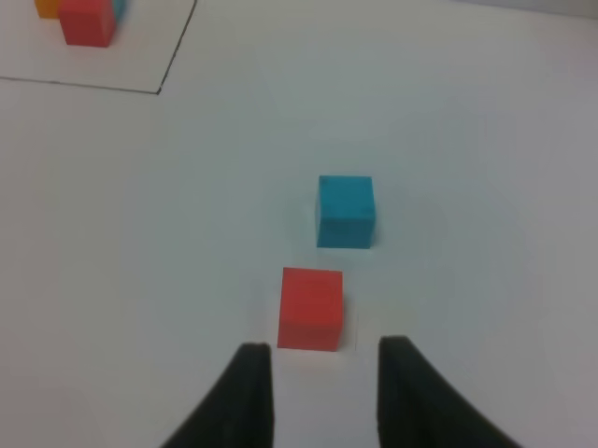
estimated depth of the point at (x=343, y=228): 41.9 centimeters
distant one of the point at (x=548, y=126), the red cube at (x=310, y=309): the point at (x=548, y=126)
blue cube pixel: (x=346, y=211)
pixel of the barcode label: not in the image
